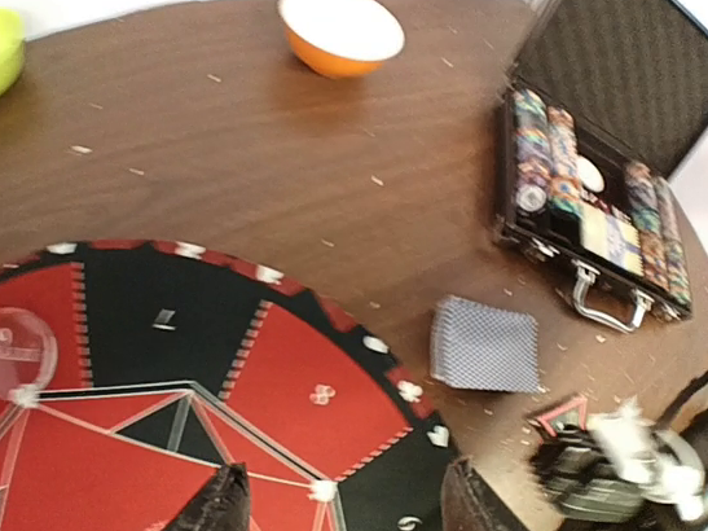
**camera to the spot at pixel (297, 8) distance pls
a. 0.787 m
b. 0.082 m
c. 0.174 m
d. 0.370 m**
d

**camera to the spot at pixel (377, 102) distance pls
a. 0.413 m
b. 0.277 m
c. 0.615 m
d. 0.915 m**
a

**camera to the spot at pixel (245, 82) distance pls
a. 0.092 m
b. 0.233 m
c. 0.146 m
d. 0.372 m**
d

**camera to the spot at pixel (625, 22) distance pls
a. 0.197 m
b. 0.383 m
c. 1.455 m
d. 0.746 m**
b

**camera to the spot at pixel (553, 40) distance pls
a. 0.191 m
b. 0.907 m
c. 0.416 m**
c

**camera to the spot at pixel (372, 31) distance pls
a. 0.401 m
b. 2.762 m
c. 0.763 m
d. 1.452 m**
a

